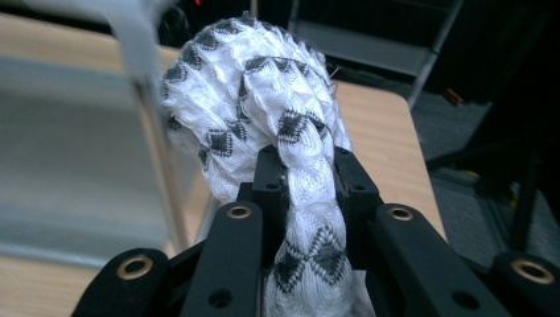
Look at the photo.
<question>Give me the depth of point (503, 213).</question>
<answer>117.9 cm</answer>
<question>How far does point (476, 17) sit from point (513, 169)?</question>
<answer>90.9 cm</answer>
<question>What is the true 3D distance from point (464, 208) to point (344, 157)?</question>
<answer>133.5 cm</answer>
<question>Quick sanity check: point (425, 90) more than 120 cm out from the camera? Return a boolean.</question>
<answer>true</answer>
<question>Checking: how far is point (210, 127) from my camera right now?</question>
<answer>10.0 cm</answer>
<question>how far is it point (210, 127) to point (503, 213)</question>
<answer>145.9 cm</answer>
